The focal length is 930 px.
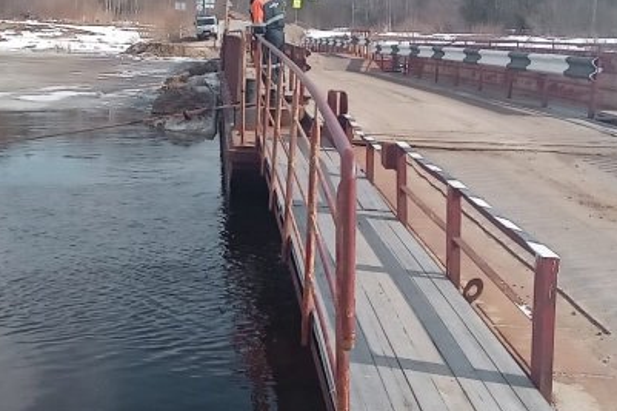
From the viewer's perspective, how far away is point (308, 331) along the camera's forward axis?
537 centimetres

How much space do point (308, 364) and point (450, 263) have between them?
55.8 inches

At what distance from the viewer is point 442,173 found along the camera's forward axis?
6298mm

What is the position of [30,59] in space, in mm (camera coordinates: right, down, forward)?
(-14960, -7852, 49936)

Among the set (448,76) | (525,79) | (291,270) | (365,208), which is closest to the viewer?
(291,270)

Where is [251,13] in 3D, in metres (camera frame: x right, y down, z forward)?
(-0.79, -2.67, 13.00)

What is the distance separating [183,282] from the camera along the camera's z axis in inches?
341

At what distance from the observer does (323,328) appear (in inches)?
183

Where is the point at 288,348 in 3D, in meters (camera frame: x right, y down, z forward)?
(-0.15, 1.09, 7.13)

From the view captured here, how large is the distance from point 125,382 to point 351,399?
2.65m

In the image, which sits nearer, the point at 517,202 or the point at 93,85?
the point at 517,202

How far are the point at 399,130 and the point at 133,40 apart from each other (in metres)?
61.4

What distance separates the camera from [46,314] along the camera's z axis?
765 cm

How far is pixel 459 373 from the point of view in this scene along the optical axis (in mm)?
4478

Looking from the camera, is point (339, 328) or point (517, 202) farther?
point (517, 202)

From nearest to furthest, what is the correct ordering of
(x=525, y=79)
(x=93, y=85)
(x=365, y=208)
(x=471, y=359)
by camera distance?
(x=471, y=359) → (x=365, y=208) → (x=525, y=79) → (x=93, y=85)

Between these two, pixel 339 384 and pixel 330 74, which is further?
pixel 330 74

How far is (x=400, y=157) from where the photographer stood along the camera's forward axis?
736 cm

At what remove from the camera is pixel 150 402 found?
6.02 m

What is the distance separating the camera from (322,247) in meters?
4.90

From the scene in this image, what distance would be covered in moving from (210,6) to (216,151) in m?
48.9

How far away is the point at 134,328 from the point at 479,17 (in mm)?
73942

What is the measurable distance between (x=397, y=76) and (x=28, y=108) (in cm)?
1048
